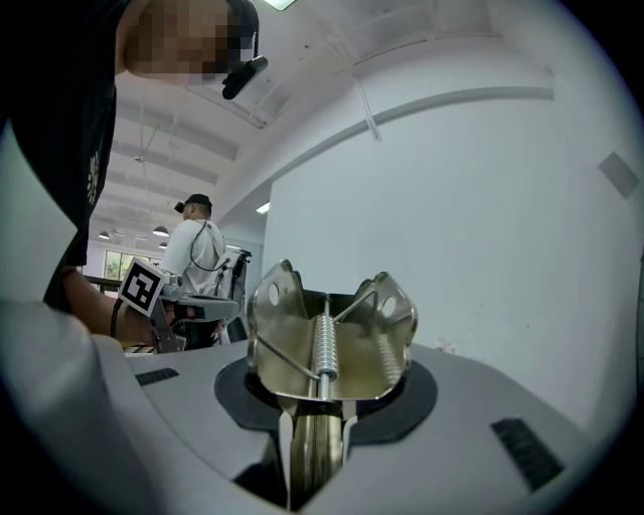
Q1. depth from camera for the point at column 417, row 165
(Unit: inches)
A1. around 22.7 inches

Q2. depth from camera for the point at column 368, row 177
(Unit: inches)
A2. around 28.7 inches

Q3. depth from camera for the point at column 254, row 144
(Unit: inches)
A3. around 76.3 inches

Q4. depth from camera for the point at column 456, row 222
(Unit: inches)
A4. around 18.2 inches

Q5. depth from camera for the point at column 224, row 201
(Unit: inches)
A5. around 90.1 inches

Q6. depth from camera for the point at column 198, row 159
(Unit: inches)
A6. around 98.6 inches

